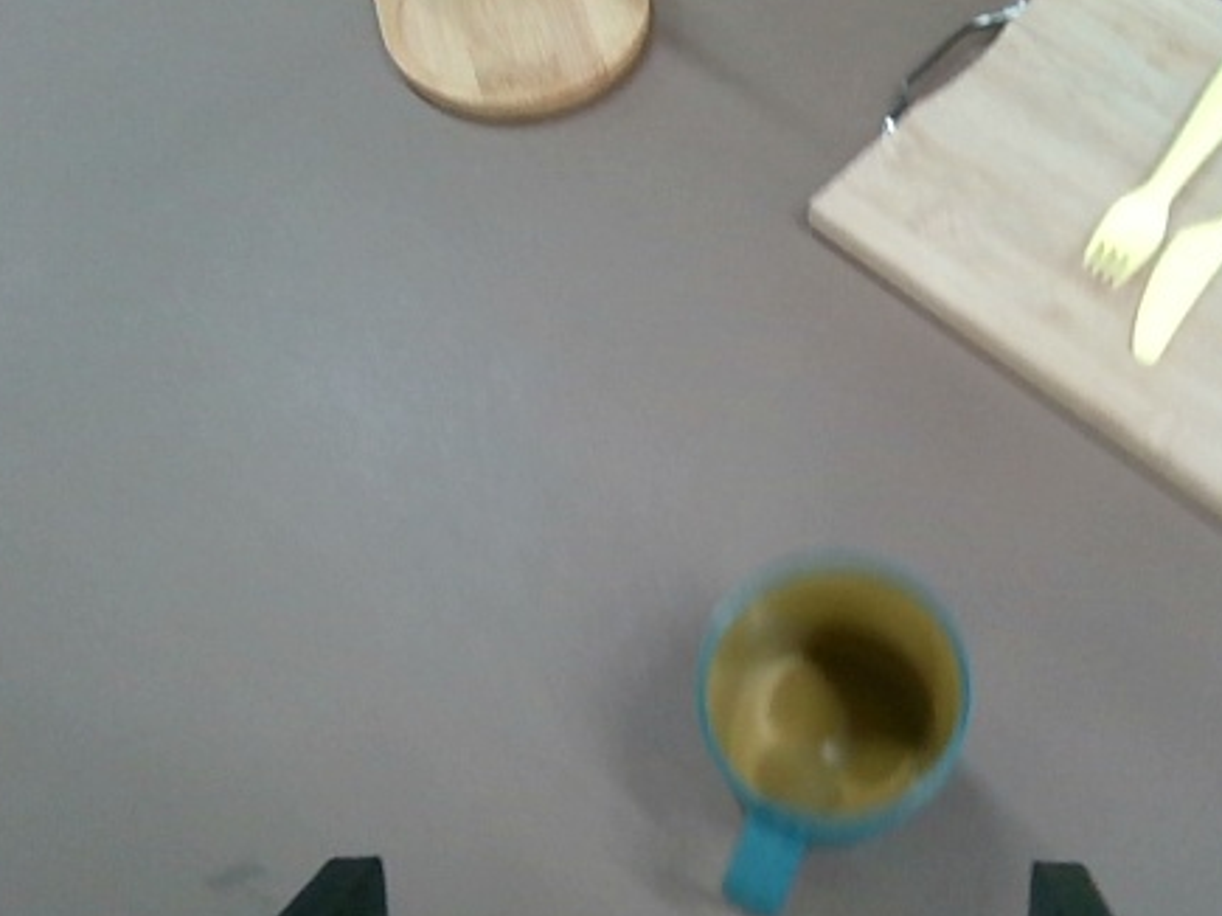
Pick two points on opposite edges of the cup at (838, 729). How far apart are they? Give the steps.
Real span ≈ 7.8 cm
Edges: (710, 747), (966, 713)
Span in pixels = √((966 - 710)² + (747 - 713)²) = 258 px
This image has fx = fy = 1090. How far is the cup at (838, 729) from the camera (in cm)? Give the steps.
Depth = focal length · real span / span in pixels = 1090 · 7.8 / 258 = 33.0 cm
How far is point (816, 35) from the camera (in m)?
0.56
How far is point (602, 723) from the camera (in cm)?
41.7
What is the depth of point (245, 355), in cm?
48.4
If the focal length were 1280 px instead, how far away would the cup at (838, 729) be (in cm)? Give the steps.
Depth = focal length · real span / span in pixels = 1280 · 7.8 / 258 = 38.7 cm
